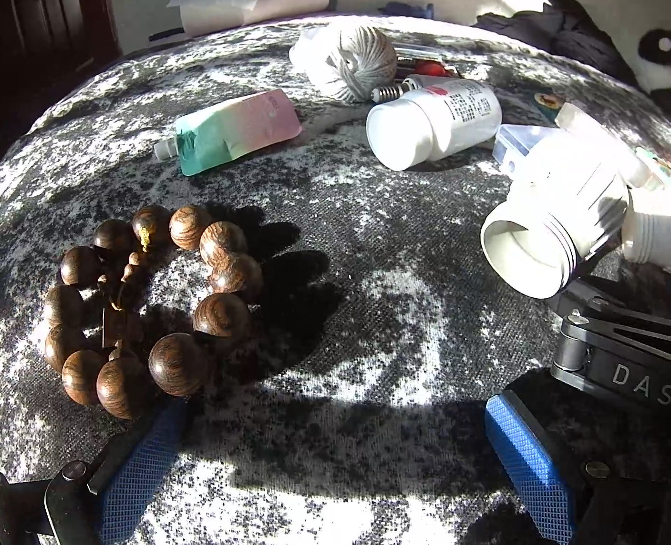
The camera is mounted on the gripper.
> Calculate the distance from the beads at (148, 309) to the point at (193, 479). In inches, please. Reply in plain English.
Straight-line distance, the beads at (148, 309) to the point at (193, 479): 2.7 inches.
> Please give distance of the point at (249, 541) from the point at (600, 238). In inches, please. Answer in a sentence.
The 3D distance between the point at (249, 541) and the point at (600, 238) comes to 6.7 inches.
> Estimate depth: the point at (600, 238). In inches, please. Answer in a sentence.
Judging by eye, the point at (600, 238) is 4.0 inches from the camera.
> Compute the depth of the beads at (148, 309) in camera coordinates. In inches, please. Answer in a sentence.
The picture puts the beads at (148, 309) at a depth of 4.6 inches.
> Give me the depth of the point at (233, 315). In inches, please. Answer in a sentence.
Measured from the camera, the point at (233, 315) is 3.9 inches away.
